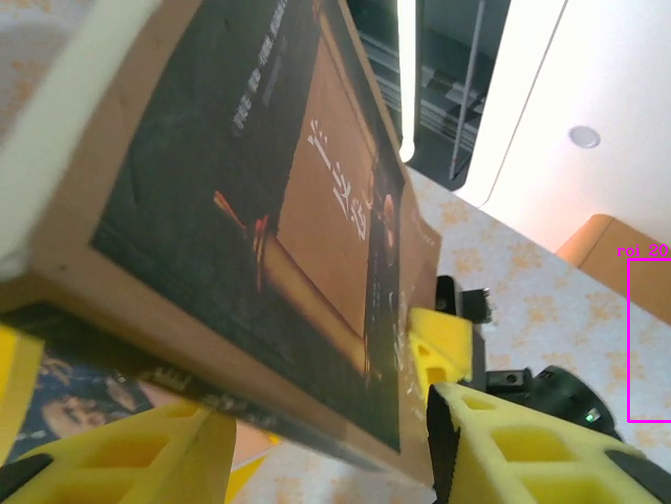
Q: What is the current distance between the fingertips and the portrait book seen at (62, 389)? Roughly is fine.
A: about 10 in
